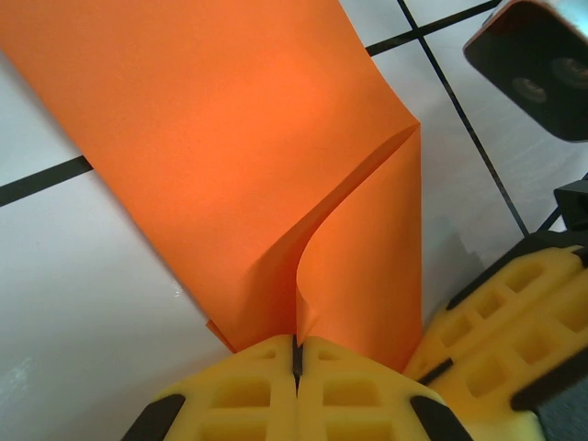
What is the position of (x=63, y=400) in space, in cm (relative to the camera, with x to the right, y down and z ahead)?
(-4.8, 3.7, 7.5)

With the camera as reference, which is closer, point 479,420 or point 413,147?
point 479,420

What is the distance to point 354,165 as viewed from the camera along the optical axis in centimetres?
11.8

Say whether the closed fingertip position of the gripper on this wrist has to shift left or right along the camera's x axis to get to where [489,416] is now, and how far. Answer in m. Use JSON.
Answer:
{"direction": "right", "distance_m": 0.038}

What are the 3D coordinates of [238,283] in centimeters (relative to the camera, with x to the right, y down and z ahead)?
(-1.4, 1.6, 9.5)

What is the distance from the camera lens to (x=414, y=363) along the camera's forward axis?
4.18 inches

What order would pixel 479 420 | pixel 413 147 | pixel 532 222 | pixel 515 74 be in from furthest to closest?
1. pixel 532 222
2. pixel 413 147
3. pixel 515 74
4. pixel 479 420

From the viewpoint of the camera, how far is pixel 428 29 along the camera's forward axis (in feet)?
0.49

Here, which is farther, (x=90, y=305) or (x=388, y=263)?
(x=388, y=263)

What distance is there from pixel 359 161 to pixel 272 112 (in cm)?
3.3

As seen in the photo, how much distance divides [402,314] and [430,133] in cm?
7.0

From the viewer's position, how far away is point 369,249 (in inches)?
4.40

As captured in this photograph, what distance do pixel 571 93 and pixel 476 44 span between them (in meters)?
0.03

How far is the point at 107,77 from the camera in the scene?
89 millimetres

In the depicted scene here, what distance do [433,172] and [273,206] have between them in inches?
2.68

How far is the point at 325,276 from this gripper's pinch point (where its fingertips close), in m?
0.02

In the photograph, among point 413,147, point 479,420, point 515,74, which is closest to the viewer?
point 479,420

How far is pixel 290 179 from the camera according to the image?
107 millimetres

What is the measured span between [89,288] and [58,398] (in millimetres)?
23

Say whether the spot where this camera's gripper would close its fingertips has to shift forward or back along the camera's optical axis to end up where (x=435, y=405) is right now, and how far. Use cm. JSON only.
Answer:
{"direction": "back", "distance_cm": 3.3}

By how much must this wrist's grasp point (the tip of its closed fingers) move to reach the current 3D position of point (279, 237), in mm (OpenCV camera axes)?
(-5, -30, 9)

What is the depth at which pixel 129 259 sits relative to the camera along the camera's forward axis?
0.09 m

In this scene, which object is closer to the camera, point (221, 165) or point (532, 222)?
point (221, 165)

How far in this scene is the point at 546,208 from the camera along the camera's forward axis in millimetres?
164

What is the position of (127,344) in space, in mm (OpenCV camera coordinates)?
(-37, 28, 82)

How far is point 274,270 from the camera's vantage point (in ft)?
0.33

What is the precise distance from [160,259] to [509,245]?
13.5 cm
